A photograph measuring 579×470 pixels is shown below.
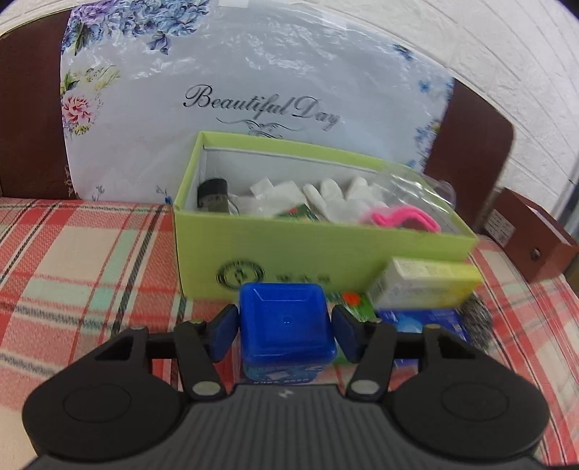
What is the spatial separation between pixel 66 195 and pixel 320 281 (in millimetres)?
350

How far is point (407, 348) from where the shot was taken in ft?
0.28

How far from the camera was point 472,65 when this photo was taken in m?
0.27

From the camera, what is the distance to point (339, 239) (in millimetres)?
190

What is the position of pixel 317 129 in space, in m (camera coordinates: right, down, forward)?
(0.038, -0.135, 0.293)

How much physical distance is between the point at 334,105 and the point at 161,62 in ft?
0.65

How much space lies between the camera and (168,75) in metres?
0.22

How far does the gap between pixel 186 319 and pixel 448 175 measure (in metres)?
0.42

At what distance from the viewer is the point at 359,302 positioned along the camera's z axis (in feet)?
0.75

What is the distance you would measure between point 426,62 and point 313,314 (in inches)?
13.39

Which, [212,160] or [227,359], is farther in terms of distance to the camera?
[212,160]

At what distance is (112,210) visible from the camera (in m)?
0.28

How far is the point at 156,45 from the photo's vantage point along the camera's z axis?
19.5 cm

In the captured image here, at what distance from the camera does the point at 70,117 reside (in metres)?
0.21

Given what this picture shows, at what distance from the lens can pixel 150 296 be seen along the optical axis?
20.5cm

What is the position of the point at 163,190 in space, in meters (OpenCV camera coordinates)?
(-0.154, -0.068, 0.310)

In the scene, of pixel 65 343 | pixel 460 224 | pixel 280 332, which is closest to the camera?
pixel 280 332

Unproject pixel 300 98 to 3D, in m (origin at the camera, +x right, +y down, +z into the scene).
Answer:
(0.017, -0.162, 0.266)

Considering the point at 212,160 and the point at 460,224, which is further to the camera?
the point at 212,160

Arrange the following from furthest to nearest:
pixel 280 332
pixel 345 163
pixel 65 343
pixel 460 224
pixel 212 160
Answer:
pixel 345 163
pixel 212 160
pixel 460 224
pixel 65 343
pixel 280 332

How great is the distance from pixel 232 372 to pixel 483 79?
51.8 cm

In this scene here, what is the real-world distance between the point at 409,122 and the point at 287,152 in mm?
171

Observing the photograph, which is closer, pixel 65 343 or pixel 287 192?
pixel 65 343
